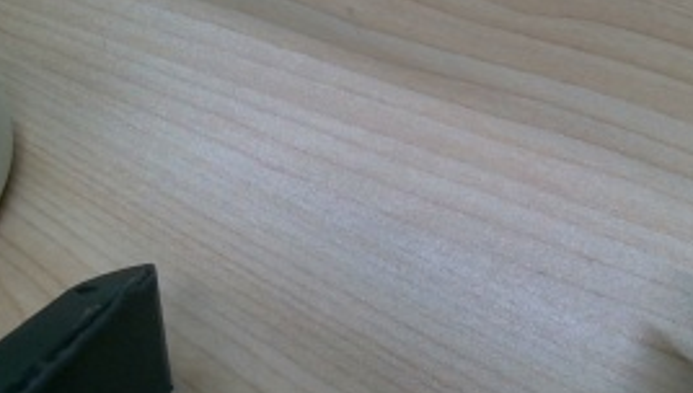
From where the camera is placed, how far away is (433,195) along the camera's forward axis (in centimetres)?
11.4

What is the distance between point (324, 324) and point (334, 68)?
0.062 m

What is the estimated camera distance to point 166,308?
0.342 feet

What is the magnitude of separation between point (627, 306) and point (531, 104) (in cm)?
4.9

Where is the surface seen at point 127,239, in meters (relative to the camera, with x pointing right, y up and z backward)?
(-0.043, -0.009, -0.113)

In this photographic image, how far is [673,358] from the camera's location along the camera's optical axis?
9.4 centimetres

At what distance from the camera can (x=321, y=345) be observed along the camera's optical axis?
0.099 meters

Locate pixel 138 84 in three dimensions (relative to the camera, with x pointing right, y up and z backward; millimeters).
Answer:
(-47, 25, -134)

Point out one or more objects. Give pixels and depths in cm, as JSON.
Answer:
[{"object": "wooden table", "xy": [487, 190], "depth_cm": 11.4}]

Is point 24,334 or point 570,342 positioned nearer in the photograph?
point 24,334

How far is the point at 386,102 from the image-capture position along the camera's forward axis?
0.418 feet

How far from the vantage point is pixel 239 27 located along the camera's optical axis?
0.142 meters

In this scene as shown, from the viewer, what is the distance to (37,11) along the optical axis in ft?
0.486

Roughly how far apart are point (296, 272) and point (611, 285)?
60 mm

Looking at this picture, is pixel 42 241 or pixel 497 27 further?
pixel 497 27

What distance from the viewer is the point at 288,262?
108mm

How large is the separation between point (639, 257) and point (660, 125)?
0.034 m

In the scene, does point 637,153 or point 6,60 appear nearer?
point 637,153
